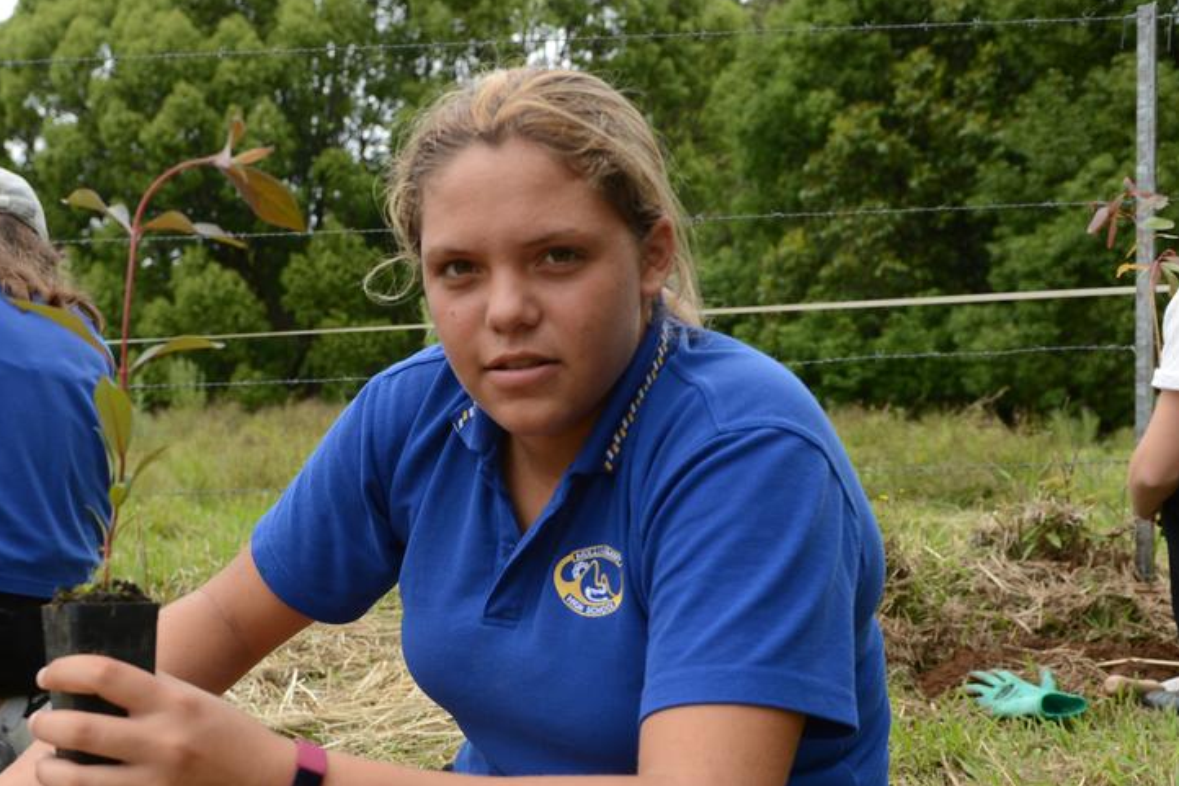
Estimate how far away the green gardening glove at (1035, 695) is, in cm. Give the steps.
Endpoints: (970, 696), (1083, 696)
True size ≈ 22.7 cm
Apparent size = 1083 - 970 = 113 px
Focal length ≈ 1510 px
Depth = focal length * true size / apparent size = 1510 * 22.7 / 113 = 303.3 cm
